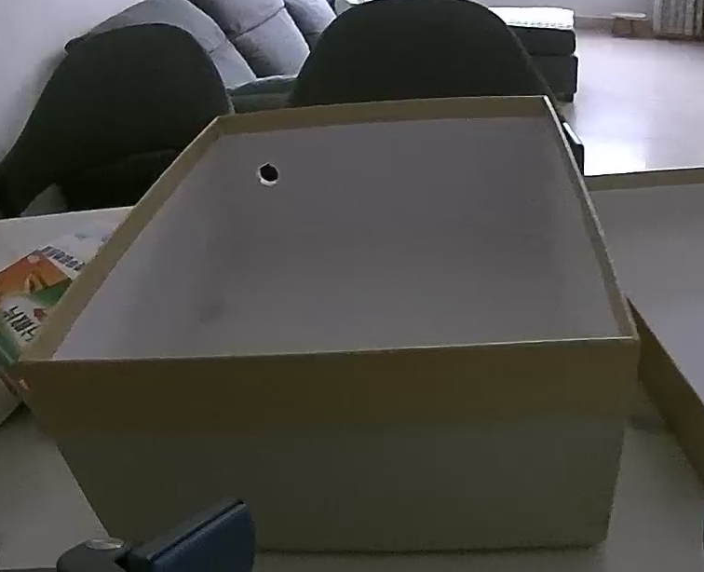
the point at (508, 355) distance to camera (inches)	8.9
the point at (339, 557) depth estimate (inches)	11.6
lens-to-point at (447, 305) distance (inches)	16.8
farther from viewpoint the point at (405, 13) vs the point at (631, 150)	point at (631, 150)
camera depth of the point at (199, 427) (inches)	10.3
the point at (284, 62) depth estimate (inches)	85.9
